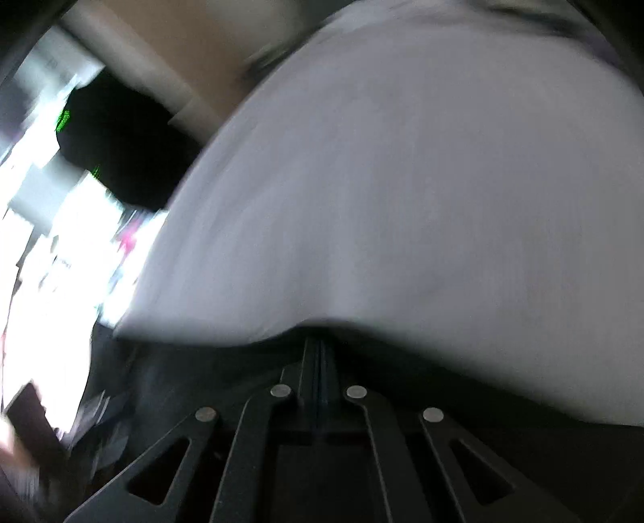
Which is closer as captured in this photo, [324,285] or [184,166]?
[324,285]

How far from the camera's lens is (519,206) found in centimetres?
10.3

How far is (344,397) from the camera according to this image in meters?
0.071

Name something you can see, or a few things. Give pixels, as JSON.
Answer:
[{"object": "white sheet", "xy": [403, 181]}]

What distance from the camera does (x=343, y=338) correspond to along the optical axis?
4.31 inches

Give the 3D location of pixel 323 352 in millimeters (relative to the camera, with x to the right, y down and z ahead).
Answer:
(1, 33, 98)

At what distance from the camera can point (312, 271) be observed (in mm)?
137

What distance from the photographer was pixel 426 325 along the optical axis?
0.350ft

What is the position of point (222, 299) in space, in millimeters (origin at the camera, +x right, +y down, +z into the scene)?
(-67, 18, 158)

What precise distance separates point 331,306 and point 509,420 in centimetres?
10.2

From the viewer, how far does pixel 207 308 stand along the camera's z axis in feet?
0.529

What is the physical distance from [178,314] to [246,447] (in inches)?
6.32

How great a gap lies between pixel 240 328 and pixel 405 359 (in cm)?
10.0

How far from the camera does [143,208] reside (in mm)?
769

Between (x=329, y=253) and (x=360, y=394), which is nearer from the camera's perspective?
(x=360, y=394)

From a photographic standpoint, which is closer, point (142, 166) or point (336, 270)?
point (336, 270)

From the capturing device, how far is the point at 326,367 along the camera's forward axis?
0.088 metres
